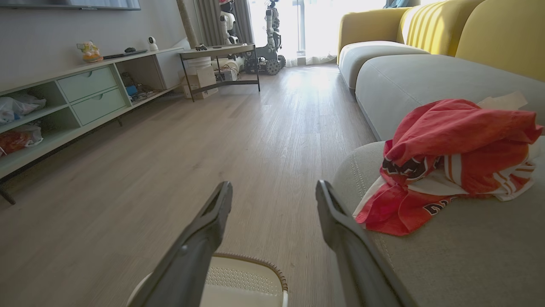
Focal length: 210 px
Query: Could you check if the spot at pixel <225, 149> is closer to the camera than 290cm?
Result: Yes
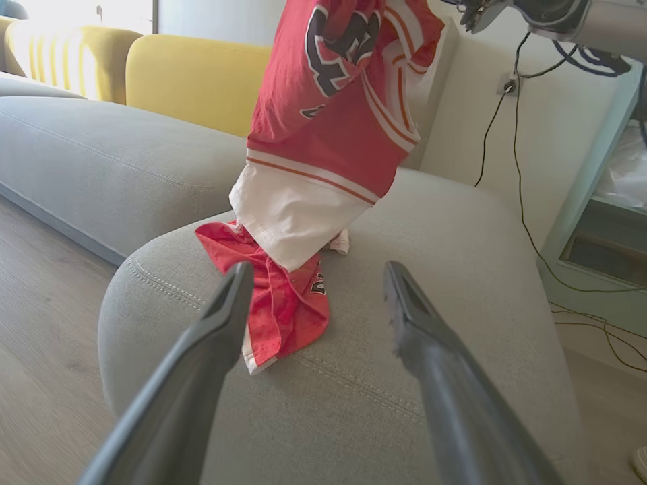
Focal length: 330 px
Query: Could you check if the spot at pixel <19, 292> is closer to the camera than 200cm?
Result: Yes
